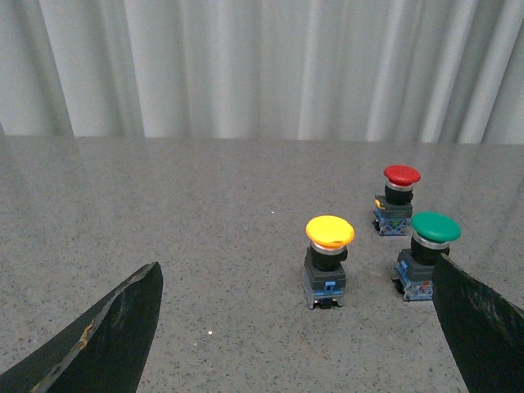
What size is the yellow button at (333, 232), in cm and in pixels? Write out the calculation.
True size ~ 3.7 cm
Endpoints: (306, 228), (354, 235)
Apparent size = sqrt((354 - 306)**2 + (235 - 228)**2) = 49 px
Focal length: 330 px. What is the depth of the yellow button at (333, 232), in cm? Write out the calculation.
Depth = focal length * true size / apparent size = 330 * 3.7 / 49 = 24.9 cm
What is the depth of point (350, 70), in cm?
62.1
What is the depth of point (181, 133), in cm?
68.7
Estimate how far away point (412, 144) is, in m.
0.67
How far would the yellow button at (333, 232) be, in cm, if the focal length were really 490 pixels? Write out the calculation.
Depth = focal length * true size / apparent size = 490 * 3.7 / 49 = 37.0 cm
